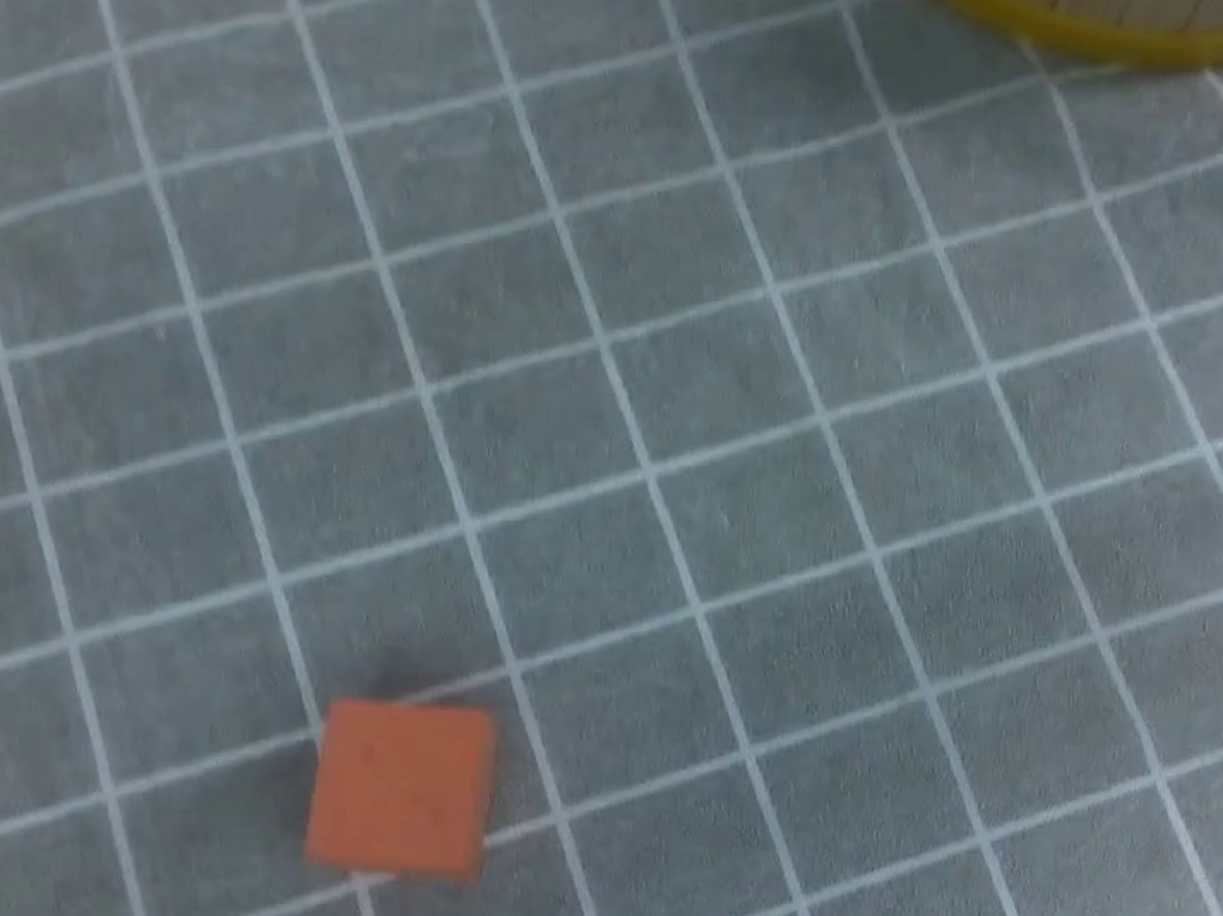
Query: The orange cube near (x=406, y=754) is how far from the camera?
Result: Depth: 33.5 cm.
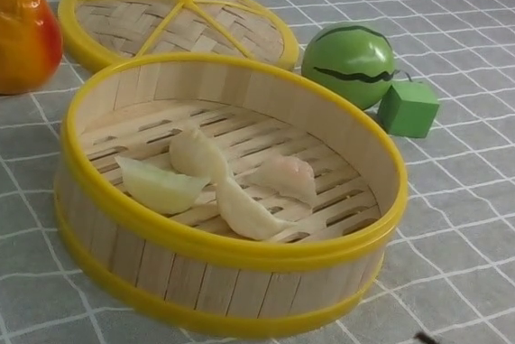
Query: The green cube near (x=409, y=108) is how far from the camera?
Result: Depth: 66.6 cm.
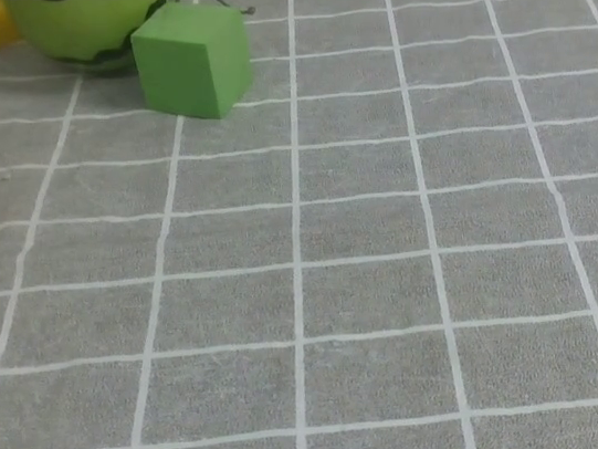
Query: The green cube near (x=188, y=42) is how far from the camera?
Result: Depth: 40.3 cm.
